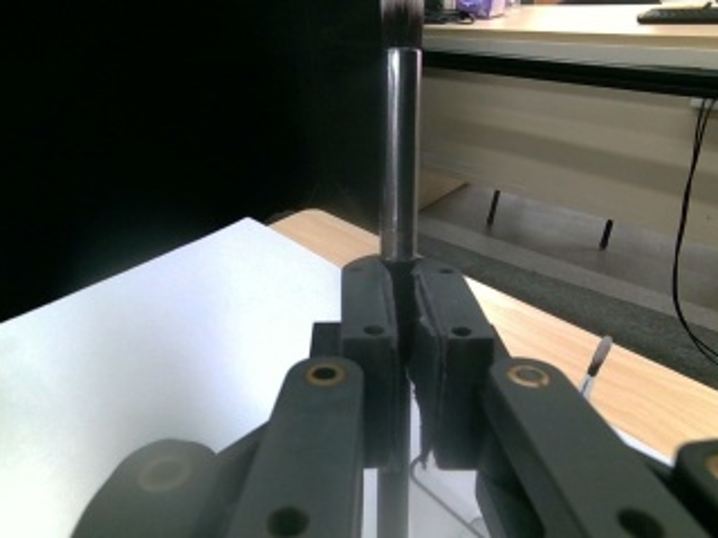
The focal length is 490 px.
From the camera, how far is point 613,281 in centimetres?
159.9

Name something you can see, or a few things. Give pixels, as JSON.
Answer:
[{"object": "brush", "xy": [400, 144]}]

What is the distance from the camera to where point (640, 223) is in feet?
4.42

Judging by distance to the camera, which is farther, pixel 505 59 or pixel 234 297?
pixel 505 59

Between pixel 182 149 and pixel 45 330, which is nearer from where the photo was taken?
pixel 45 330

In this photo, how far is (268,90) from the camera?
133.9 cm

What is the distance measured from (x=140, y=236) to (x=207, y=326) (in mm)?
833

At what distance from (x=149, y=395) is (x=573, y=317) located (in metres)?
1.36

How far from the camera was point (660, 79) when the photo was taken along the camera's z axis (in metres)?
0.83

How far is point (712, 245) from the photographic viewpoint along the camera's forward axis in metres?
1.26

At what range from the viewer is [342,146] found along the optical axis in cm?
147.0

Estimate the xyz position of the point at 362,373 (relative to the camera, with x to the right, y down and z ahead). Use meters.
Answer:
(0.000, 0.015, 0.071)

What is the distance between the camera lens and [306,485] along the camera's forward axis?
0.164 feet

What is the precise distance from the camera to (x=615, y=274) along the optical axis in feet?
5.31

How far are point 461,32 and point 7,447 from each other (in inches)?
55.96

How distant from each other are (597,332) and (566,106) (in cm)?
64.7

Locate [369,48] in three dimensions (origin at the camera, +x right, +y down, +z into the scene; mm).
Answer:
(26, -577, 1269)

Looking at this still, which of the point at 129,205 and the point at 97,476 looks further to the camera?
the point at 129,205
